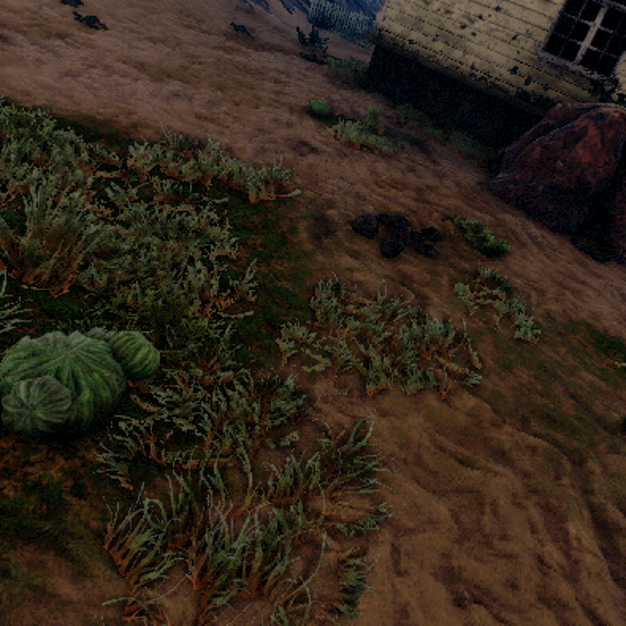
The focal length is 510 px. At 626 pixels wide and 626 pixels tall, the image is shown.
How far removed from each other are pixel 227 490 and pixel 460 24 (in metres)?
10.00

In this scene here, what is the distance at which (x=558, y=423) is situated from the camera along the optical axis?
273 centimetres

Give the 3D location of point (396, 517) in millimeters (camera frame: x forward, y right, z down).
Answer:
(1954, 329, 756)

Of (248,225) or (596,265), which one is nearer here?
(248,225)

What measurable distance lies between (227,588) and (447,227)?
13.0 feet

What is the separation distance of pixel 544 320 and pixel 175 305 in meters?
2.71

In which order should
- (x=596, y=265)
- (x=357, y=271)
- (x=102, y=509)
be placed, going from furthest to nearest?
(x=596, y=265) → (x=357, y=271) → (x=102, y=509)

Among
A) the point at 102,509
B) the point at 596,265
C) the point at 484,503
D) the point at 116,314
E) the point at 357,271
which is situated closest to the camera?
the point at 102,509

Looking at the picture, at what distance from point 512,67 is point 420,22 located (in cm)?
208

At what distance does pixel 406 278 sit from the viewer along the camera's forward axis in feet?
12.0

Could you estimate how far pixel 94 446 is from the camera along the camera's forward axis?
1.87 m

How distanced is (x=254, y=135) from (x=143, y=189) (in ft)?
6.92

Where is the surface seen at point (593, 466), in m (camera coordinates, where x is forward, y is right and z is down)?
(2.50, 1.43, 0.77)

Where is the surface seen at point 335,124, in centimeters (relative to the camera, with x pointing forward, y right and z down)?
(687, 34, -265)

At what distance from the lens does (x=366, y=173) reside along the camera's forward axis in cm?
545

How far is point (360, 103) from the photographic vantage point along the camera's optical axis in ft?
29.1

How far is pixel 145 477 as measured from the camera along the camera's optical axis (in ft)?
5.95

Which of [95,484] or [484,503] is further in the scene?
[484,503]

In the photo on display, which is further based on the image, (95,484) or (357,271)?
(357,271)

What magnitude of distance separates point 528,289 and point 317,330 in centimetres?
227

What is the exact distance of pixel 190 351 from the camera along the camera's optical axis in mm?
2313

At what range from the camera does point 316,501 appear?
6.29 feet

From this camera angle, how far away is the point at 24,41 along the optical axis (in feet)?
17.4
